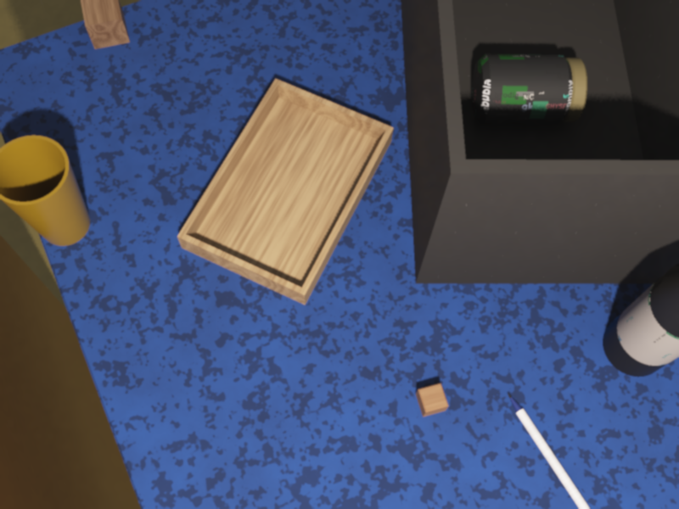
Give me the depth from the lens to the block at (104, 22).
83.4 cm
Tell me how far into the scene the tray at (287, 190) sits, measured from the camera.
80.0 cm
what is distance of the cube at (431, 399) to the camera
69.8 cm
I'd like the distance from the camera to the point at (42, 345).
114.1 cm
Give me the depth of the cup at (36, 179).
74.1 cm
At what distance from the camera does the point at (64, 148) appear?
81.6 cm
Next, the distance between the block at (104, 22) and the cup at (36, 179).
20.3 cm
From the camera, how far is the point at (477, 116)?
81.1 cm
